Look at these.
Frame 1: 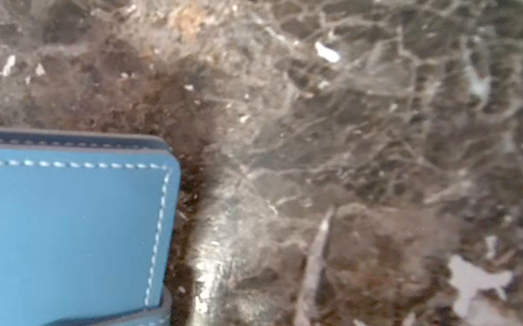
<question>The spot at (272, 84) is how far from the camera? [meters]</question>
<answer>It's roughly 0.110 m from the lens.</answer>
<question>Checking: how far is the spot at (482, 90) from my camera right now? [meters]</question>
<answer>The camera is 0.103 m from the spot at (482, 90).</answer>
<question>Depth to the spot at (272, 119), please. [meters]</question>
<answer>Roughly 0.111 m from the viewpoint.</answer>
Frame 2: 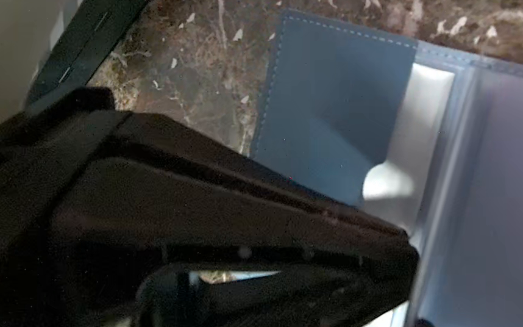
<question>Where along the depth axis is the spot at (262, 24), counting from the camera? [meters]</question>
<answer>Approximately 0.214 m.</answer>
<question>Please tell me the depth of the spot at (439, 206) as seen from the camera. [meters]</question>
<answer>Estimated at 0.126 m.</answer>
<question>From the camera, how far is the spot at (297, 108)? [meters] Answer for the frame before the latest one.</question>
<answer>0.110 m or so.</answer>
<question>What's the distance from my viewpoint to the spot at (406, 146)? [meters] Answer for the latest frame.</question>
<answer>The depth is 0.135 m.</answer>
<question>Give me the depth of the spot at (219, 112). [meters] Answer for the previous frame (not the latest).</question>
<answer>Somewhere near 0.113 m.</answer>
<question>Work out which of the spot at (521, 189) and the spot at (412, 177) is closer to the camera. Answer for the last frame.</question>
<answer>Looks like the spot at (521, 189).</answer>
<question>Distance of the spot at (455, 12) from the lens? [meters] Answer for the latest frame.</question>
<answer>Roughly 0.128 m from the viewpoint.</answer>
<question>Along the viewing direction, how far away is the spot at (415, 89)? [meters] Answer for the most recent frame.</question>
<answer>Roughly 0.131 m from the viewpoint.</answer>
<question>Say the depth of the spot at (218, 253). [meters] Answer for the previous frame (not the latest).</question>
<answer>0.116 m from the camera.</answer>
